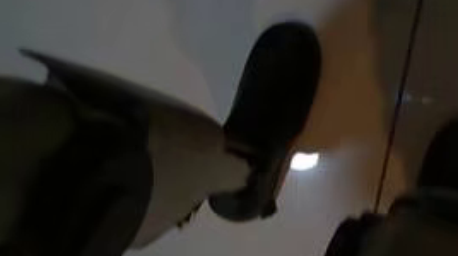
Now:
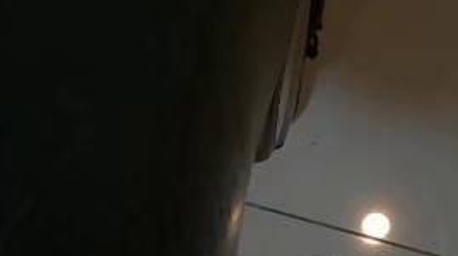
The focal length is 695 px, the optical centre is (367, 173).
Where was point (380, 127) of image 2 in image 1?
out of view
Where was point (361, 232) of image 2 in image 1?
out of view
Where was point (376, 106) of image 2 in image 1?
out of view
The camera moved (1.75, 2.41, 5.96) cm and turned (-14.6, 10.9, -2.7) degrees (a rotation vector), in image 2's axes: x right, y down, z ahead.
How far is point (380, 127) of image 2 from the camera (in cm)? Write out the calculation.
Match in image 1: out of view, so can't triangulate
Estimated depth ≈ 59.2 cm
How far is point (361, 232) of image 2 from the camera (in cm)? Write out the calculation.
Match in image 1: out of view, so can't triangulate
Estimated depth ≈ 63.4 cm
